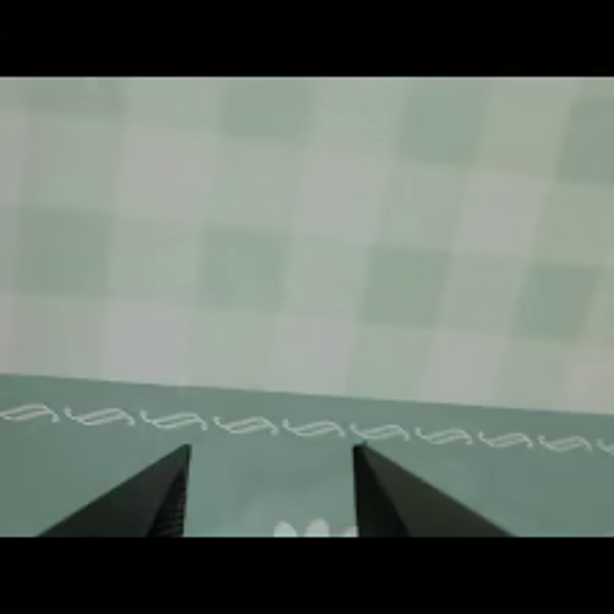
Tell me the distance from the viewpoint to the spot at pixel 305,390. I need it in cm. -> 32.9 cm
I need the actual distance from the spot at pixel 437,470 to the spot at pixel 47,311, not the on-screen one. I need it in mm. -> 226 mm
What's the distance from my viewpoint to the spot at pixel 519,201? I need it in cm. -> 31.5 cm
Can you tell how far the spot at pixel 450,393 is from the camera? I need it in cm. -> 34.3 cm
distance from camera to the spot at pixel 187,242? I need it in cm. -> 29.9 cm
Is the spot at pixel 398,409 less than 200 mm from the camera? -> no
